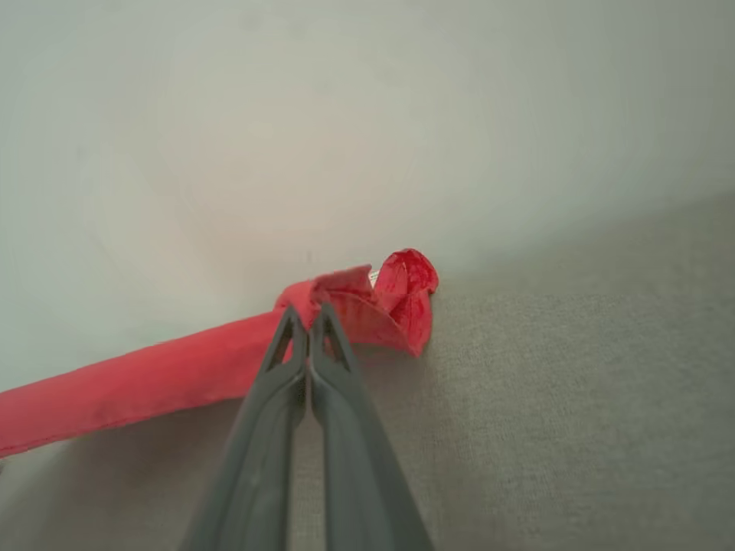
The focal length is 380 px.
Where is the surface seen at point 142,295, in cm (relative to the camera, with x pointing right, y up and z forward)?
(-34.0, -2.8, 52.9)

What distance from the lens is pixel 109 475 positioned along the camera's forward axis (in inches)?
11.93

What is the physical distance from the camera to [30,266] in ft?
1.695

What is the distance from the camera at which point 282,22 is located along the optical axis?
35.5 cm

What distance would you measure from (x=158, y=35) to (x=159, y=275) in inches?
11.58

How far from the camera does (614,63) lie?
1.189 ft

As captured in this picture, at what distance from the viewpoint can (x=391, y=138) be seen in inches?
15.90

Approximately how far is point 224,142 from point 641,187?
0.439 meters

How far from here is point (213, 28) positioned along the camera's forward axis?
35.9cm

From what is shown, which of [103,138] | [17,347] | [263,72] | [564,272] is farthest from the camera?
[17,347]

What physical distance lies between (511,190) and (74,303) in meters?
0.646

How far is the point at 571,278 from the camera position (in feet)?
0.936

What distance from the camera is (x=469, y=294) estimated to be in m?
0.317

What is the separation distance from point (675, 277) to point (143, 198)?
1.710ft

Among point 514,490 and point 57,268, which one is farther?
point 57,268

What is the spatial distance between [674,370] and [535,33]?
302 millimetres

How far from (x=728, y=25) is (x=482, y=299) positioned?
31.3 centimetres

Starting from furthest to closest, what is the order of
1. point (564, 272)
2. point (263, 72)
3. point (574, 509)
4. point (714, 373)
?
point (263, 72), point (564, 272), point (714, 373), point (574, 509)

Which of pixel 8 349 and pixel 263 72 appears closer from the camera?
pixel 263 72

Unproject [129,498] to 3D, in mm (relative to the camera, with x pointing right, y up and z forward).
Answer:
(-194, -182, 269)

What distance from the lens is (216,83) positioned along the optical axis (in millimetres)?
383

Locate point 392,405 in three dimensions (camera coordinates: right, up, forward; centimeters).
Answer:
(1.6, -8.6, 24.4)
